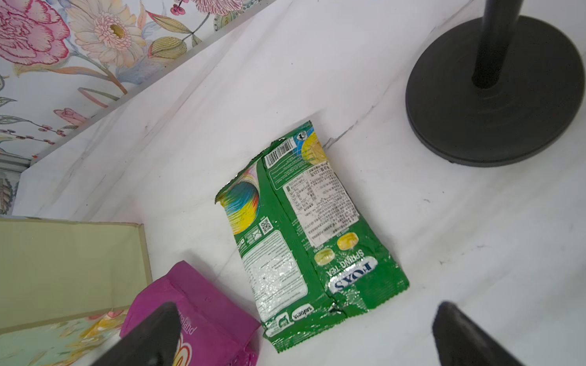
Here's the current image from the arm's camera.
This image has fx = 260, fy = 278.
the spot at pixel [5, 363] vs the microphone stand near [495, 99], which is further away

the spot at pixel [5, 363]

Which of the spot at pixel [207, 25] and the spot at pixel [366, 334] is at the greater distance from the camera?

the spot at pixel [207, 25]

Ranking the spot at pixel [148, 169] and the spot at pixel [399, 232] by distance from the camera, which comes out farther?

the spot at pixel [148, 169]

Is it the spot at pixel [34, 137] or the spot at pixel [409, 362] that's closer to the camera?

the spot at pixel [409, 362]

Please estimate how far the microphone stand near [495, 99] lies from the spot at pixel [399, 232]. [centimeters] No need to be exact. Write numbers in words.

twelve centimetres

